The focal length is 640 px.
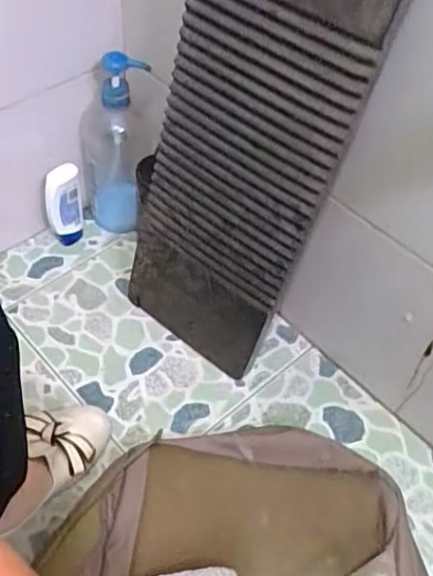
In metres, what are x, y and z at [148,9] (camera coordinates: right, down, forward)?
(-0.097, -0.384, 0.896)

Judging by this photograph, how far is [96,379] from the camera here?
77.7cm

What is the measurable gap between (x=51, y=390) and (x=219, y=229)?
285 millimetres

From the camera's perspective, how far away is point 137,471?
650 millimetres

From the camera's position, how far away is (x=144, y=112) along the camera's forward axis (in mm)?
831

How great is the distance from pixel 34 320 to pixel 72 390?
0.119 metres

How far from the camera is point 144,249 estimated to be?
77.9cm

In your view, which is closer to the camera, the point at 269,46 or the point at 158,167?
the point at 269,46

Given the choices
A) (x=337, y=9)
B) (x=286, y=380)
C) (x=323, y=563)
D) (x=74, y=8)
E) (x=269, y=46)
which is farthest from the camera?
(x=74, y=8)

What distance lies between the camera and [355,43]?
0.510 m

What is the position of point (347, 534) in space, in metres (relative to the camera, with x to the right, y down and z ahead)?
(0.128, 0.245, 0.631)

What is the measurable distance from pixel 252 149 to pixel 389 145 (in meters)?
0.126

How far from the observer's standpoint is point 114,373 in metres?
0.782

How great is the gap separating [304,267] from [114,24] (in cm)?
46.6

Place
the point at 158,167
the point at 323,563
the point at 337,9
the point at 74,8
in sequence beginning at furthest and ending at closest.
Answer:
the point at 74,8 → the point at 158,167 → the point at 323,563 → the point at 337,9

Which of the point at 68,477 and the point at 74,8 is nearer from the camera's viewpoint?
the point at 68,477

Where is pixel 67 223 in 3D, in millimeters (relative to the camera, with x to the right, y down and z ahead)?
(-207, -88, 869)

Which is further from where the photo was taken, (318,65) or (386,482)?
(386,482)

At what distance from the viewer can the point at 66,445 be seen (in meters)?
0.658

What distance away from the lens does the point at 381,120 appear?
1.951 ft

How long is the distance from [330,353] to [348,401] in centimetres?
7.2

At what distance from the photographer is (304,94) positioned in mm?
562

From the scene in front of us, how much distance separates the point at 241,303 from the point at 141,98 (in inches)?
11.85
